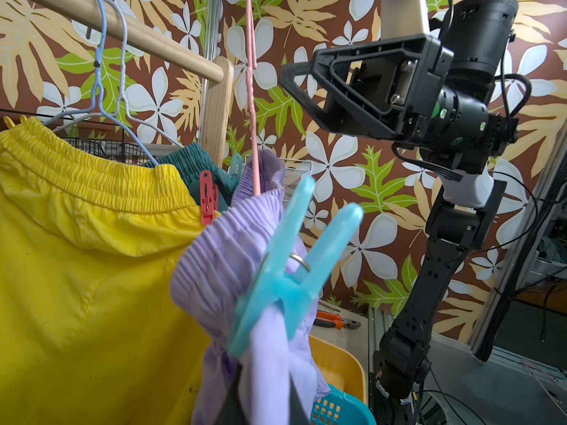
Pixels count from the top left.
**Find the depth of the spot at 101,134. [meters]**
The depth of the spot at 101,134 is 0.55 meters.

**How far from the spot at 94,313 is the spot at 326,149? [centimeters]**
The actual distance between the spot at 326,149 and the spot at 94,313 is close to 71 centimeters.

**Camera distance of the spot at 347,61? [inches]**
The spot at 347,61 appears at a camera distance of 7 inches.

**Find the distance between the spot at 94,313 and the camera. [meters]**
From the lens, the spot at 94,313 is about 0.25 meters away.

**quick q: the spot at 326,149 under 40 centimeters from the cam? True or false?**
False.

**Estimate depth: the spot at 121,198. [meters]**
The spot at 121,198 has a depth from the camera of 0.23 meters.

